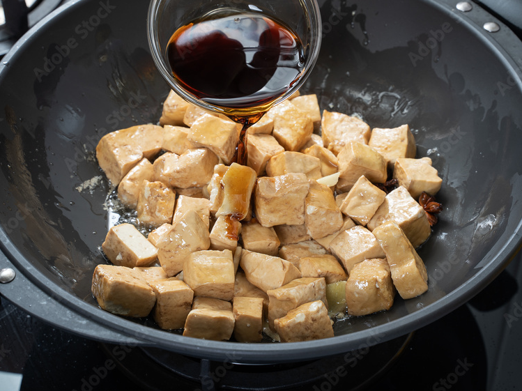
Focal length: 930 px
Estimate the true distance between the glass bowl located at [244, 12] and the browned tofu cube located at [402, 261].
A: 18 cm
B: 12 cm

A

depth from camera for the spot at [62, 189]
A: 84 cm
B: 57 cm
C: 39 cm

B

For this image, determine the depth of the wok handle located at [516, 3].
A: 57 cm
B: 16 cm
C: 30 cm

A

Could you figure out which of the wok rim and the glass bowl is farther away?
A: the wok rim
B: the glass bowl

B

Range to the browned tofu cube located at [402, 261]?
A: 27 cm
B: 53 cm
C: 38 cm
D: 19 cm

B

